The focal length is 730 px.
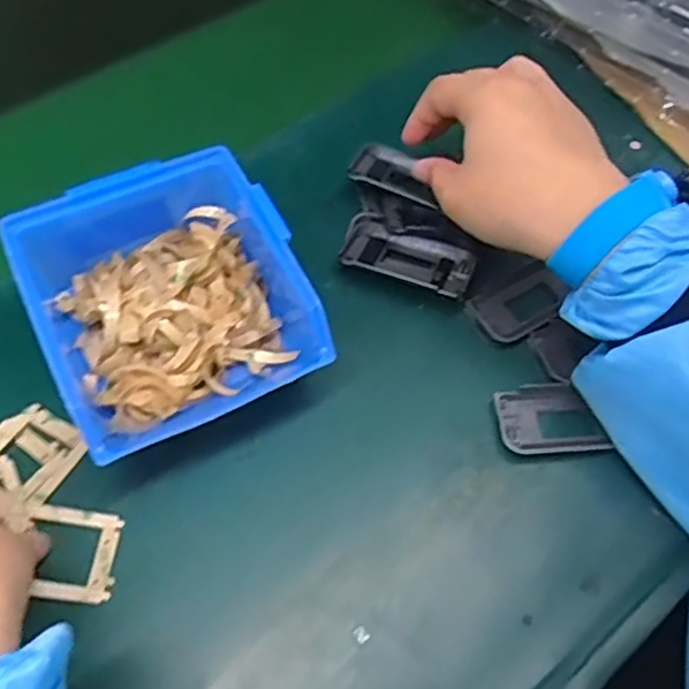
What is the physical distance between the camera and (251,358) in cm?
39.1

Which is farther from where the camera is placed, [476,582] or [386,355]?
[386,355]

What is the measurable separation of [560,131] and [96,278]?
0.26 meters

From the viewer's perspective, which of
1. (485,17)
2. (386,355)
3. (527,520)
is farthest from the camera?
(485,17)

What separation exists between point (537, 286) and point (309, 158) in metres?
0.18

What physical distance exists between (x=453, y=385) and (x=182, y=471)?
0.15 m

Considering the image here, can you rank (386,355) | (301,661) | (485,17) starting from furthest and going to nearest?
(485,17)
(386,355)
(301,661)

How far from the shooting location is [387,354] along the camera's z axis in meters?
0.41

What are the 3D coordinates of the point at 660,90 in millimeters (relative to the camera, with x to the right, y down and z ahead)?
(218, -175, 491)

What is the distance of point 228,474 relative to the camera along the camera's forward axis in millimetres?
374

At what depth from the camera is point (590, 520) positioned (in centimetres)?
36.4

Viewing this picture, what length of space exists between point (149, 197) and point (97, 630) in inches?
8.44

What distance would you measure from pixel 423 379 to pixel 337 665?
15.0cm

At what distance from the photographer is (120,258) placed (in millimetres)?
411

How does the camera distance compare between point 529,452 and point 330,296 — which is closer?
point 529,452

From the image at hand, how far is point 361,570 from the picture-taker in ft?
1.15

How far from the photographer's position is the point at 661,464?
0.35 meters

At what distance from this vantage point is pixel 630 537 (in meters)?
0.36

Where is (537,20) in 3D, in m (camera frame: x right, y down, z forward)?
(0.143, -0.240, 0.529)

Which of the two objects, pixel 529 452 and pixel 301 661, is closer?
pixel 301 661

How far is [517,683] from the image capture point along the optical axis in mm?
332

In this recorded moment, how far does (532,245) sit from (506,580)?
0.531 ft

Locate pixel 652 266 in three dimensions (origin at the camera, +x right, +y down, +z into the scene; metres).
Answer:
(0.141, -0.036, 0.329)
